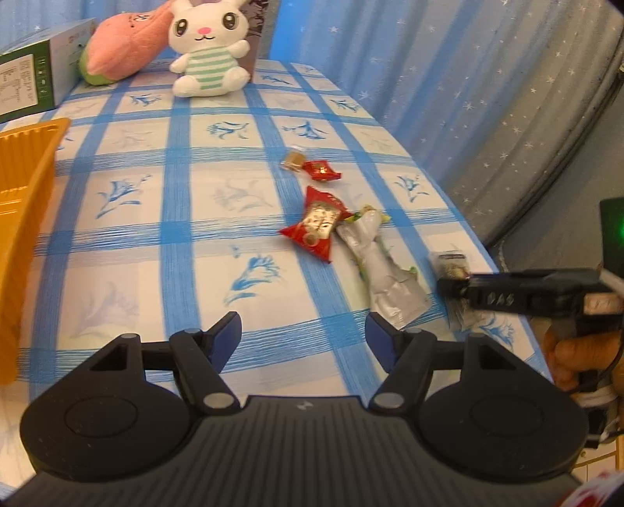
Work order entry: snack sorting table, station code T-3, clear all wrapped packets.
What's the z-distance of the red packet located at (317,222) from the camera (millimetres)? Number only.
246
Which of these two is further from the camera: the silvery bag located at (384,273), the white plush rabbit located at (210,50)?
white plush rabbit
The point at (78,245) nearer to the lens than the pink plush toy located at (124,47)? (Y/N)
Y
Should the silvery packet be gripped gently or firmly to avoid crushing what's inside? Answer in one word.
Gently
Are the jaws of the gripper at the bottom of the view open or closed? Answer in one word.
Open
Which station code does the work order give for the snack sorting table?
The station code is T-3.
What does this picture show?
A black gripper faces a table with a blue and white checked cloth, holding small wrapped packets, plush toys and an orange plastic container, while a hand holds another black device at the right.
